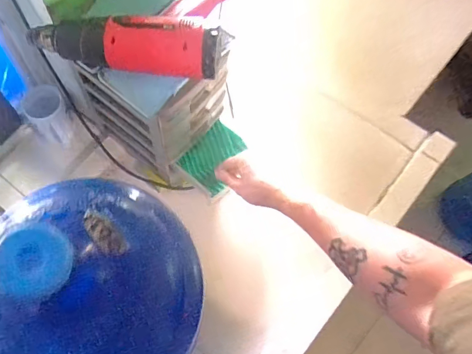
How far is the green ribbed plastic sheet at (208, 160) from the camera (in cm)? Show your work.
Edge pixels: (240, 136), (193, 184)
Real size ≈ 12.8 cm
Size in pixels = sqrt((240 - 193)^2 + (184 - 136)^2) = 67 px
Focal length ≈ 400 px
Distance = focal length * real size / size in pixels = 400 * 12.8 / 67 = 76.4 cm
